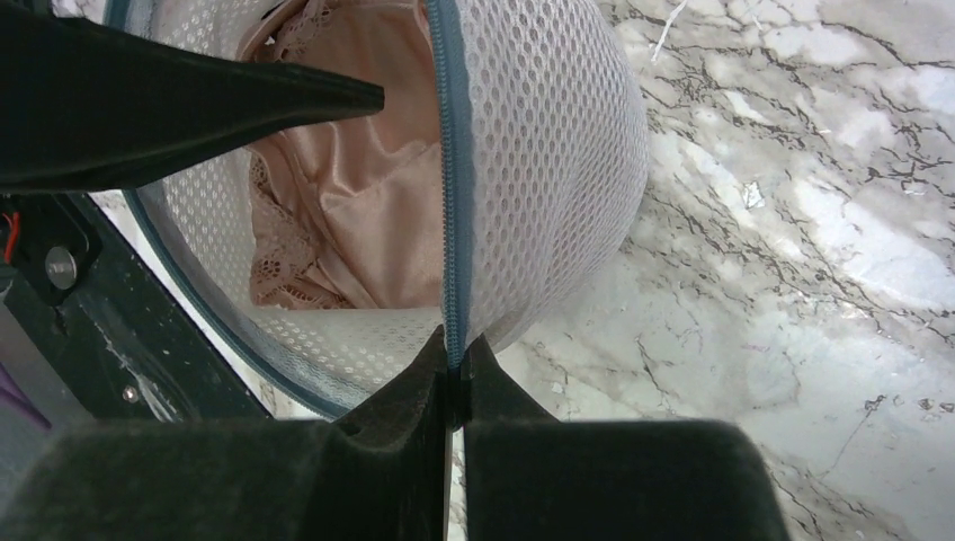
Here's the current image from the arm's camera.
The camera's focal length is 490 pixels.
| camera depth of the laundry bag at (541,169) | 5 in |
